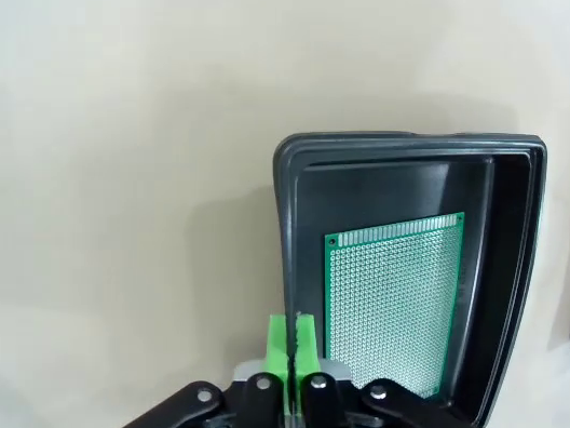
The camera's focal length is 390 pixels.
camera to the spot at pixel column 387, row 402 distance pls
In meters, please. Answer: roughly 0.093 m
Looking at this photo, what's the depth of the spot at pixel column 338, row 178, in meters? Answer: roughly 0.151 m
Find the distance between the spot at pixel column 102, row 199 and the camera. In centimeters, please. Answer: roughly 14.8 cm
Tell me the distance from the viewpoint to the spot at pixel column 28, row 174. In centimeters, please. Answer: roughly 13.7 cm
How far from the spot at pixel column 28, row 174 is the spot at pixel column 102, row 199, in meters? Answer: roughly 0.035 m
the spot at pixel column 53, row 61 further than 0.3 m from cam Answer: no
